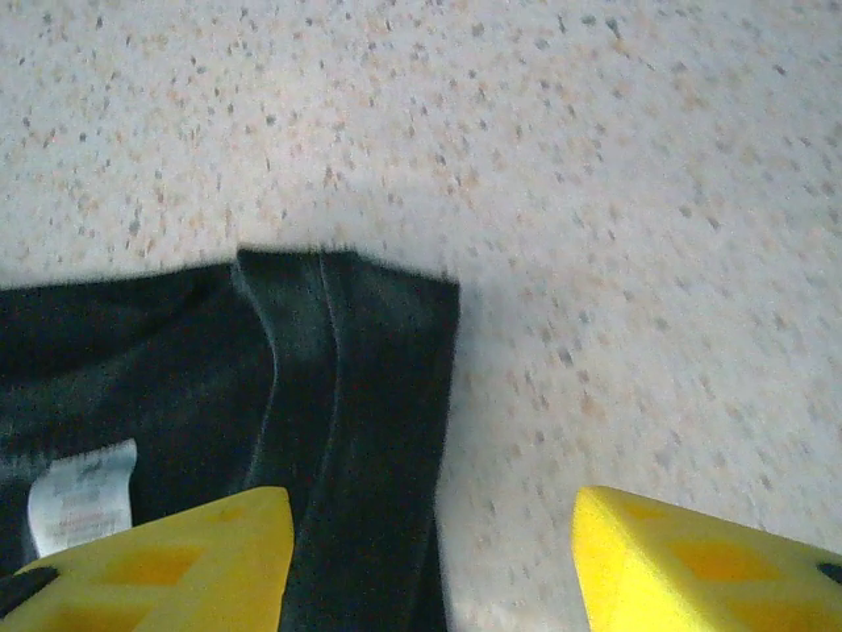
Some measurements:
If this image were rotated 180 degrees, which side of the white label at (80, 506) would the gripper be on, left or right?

left

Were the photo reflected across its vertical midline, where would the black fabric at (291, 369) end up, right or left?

right

